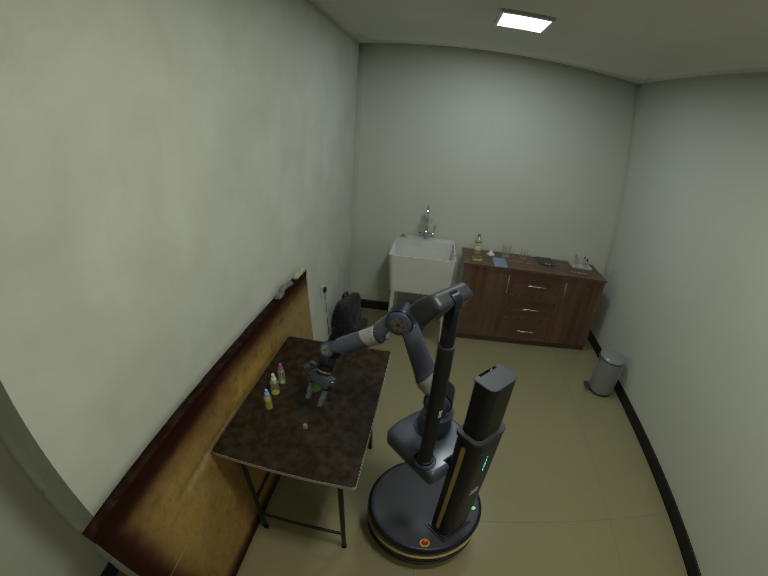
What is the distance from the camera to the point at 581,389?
9.235ft

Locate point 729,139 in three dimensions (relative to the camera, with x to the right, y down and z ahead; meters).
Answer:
(2.149, -0.924, 1.428)

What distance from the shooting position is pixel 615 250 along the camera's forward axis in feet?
10.28

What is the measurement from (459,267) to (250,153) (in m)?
2.56

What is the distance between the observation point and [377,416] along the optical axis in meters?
2.53

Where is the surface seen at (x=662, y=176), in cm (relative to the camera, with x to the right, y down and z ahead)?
(225.1, -90.1, 228.2)

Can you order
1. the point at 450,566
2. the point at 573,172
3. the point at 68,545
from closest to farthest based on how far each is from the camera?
the point at 68,545, the point at 450,566, the point at 573,172

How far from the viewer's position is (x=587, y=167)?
2978 mm

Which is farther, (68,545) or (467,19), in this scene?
(467,19)

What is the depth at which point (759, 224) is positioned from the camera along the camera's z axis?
4.059 ft

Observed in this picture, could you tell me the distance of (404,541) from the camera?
1423mm

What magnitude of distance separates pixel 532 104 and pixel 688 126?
4.630ft

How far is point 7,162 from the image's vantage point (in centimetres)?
42.8

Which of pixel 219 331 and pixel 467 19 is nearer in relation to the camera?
pixel 219 331

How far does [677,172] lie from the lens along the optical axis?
2065mm

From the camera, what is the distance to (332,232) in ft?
9.77

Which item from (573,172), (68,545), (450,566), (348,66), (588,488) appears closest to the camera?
(68,545)

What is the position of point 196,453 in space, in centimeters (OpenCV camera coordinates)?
(-71.8, 63.4, 118.4)

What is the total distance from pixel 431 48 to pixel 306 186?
182.9 centimetres

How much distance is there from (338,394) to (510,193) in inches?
99.03

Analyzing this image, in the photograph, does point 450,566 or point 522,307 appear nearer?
point 450,566

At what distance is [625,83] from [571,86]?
0.58 meters

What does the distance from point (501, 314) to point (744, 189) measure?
235.5 cm
